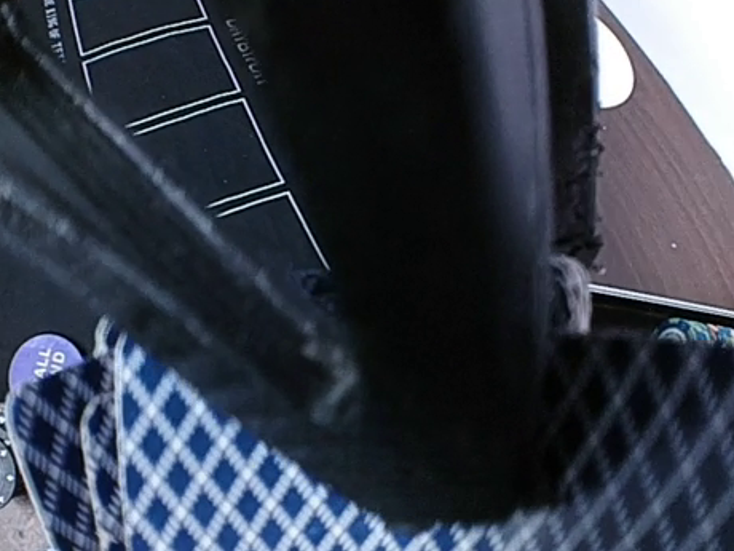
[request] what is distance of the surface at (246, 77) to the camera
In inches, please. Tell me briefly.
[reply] The z-distance from the camera to the surface at (246, 77) is 13.4 in.
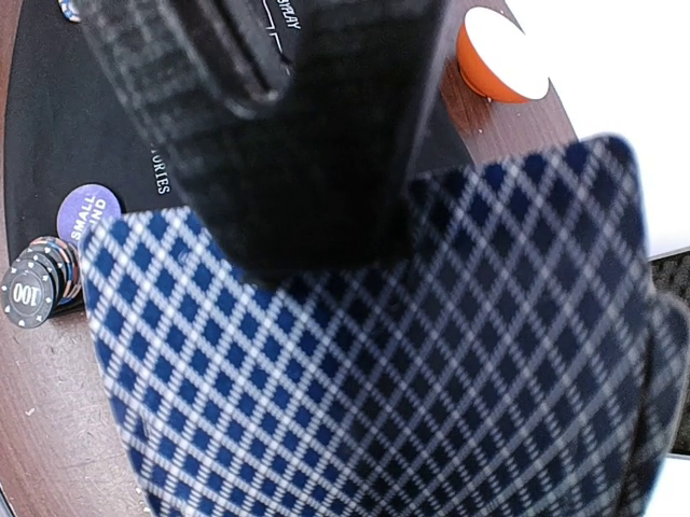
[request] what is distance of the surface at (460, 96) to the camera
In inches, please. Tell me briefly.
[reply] The z-distance from the camera to the surface at (460, 96) is 13.5 in.
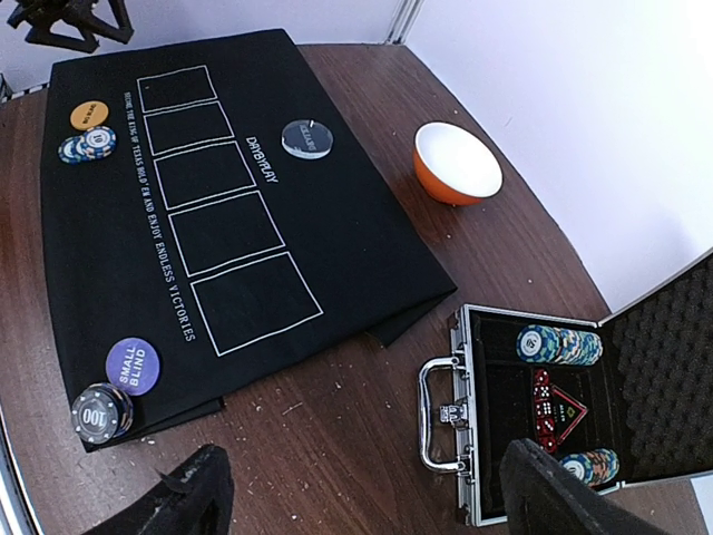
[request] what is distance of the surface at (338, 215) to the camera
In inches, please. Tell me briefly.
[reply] The z-distance from the camera to the surface at (338, 215) is 15.0 in.
